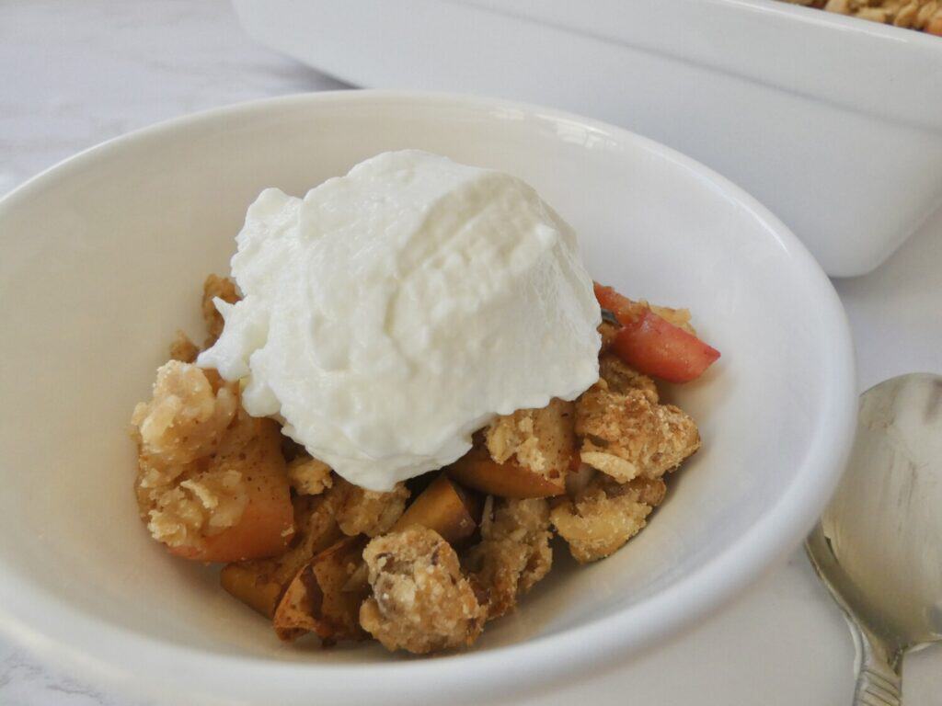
Edge to edge, the scoop of whipped cream spans 6.1 cm.
The apple crumble at (423, 519) is approximately 8.6 cm in width.
In this image, the depth of the apple crumble at (423, 519) is roughly 17.2 cm.
